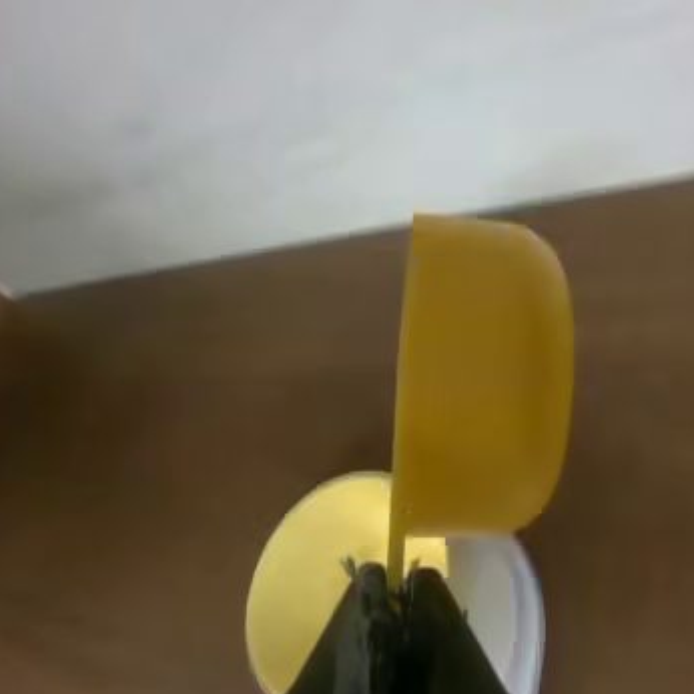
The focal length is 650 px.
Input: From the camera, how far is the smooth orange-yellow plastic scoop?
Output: It's roughly 101 millimetres from the lens.
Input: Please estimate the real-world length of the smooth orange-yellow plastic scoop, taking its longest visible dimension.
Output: It comes to about 52 millimetres.
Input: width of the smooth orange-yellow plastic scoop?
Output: Around 28 millimetres across.
